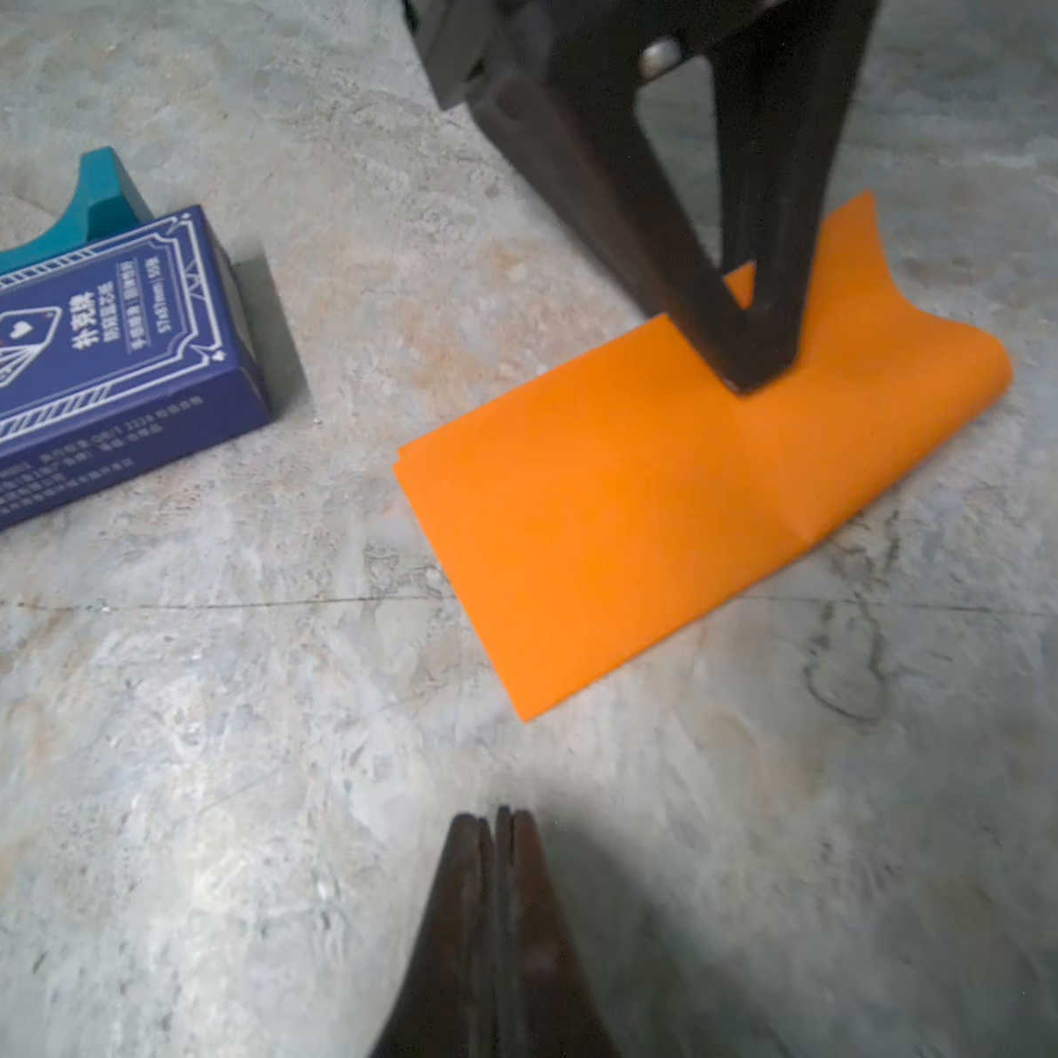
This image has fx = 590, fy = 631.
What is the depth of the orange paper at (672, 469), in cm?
12.9
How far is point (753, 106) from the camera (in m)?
0.11
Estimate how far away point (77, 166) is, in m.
0.21
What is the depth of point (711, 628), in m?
0.11
